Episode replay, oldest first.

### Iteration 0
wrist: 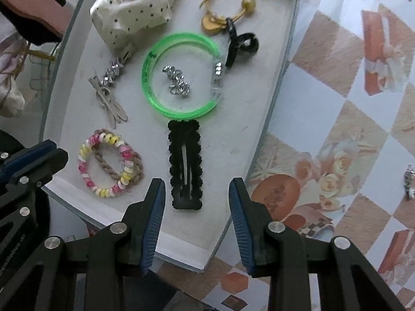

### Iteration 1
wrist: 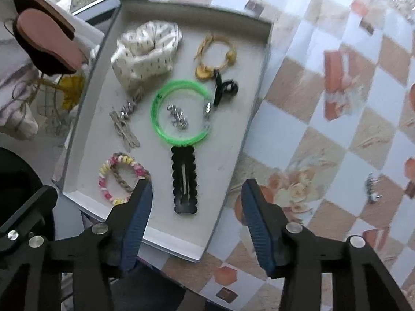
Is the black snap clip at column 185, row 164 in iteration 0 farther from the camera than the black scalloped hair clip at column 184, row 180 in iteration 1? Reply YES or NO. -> NO
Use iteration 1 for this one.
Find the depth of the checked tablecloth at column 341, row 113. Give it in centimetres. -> 23.9
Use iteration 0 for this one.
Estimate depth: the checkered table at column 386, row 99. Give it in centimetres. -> 16.3
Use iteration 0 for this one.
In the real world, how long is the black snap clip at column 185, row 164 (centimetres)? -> 8.1
